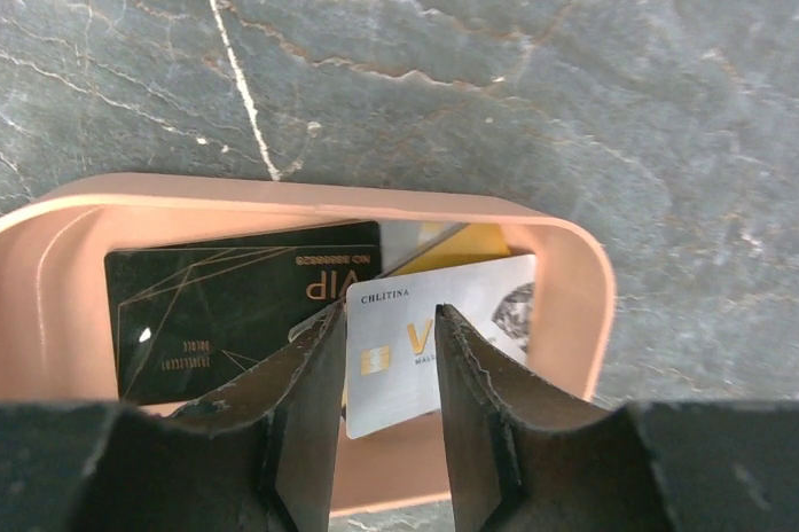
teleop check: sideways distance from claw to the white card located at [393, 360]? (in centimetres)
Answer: Right by 0.1 cm.
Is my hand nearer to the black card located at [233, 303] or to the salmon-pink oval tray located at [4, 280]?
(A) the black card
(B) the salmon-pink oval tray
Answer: (A)
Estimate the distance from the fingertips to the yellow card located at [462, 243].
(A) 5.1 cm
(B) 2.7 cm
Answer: (A)
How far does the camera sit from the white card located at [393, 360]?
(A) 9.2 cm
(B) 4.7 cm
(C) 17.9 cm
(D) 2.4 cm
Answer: (C)
